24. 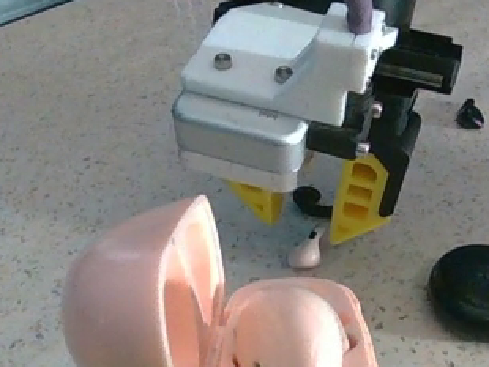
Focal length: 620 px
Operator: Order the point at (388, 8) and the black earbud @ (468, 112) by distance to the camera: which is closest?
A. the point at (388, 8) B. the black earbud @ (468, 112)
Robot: A. the point at (388, 8)
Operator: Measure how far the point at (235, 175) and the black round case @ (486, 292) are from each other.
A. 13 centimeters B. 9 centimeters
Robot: A. 13 centimeters
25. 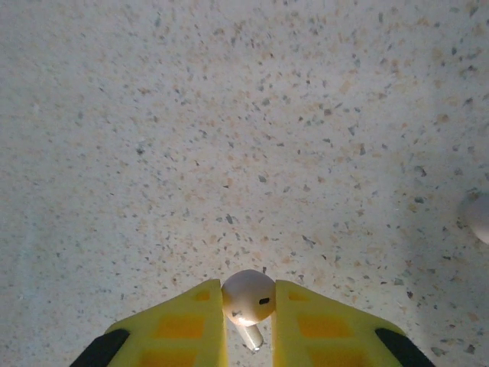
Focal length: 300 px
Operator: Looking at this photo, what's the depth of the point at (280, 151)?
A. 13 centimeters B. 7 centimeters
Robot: A. 13 centimeters
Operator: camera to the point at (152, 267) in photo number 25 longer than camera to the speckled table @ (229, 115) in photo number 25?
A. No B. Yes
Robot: B. Yes
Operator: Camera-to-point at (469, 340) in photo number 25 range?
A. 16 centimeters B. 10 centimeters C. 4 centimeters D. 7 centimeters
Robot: B. 10 centimeters
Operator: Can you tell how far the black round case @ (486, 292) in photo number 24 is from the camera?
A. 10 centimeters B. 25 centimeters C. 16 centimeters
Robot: B. 25 centimeters
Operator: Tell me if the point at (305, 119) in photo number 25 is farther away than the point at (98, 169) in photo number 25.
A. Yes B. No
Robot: B. No
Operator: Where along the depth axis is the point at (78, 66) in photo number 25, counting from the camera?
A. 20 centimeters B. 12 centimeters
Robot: A. 20 centimeters
